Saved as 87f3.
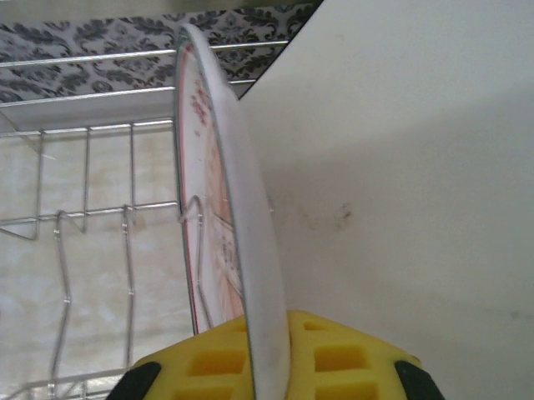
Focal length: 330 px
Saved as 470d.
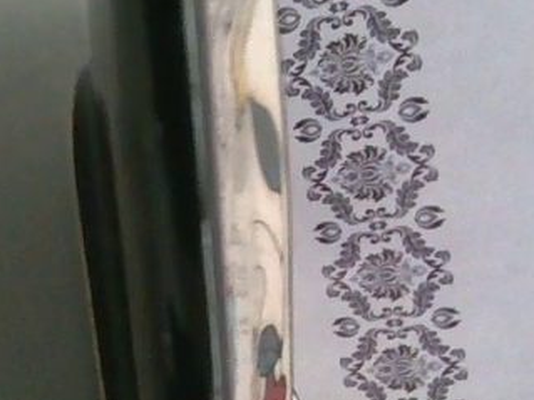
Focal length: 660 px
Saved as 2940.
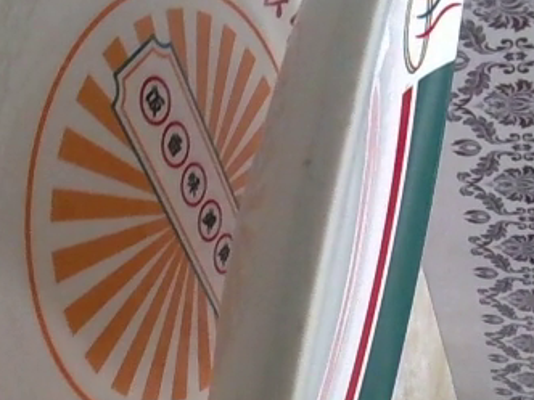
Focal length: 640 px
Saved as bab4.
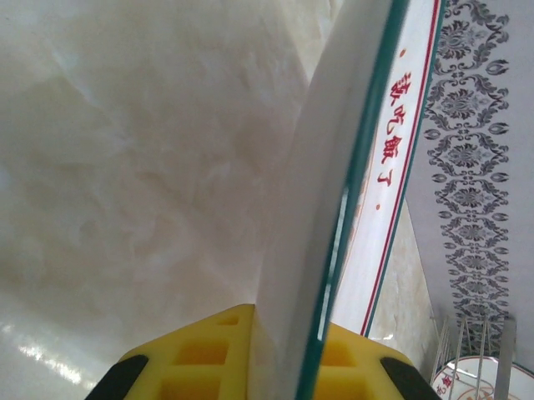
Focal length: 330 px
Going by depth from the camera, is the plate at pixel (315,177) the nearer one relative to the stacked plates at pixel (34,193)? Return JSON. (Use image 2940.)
{"result": true}

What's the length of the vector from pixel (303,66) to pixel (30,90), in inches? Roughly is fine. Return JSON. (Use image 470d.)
{"result_in": 8}

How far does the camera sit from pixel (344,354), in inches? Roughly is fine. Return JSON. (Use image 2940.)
{"result_in": 7}

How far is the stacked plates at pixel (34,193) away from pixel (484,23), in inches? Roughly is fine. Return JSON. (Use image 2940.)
{"result_in": 9}

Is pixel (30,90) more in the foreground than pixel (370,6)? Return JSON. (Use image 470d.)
{"result": true}

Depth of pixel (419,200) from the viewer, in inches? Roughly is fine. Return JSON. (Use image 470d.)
{"result_in": 15}

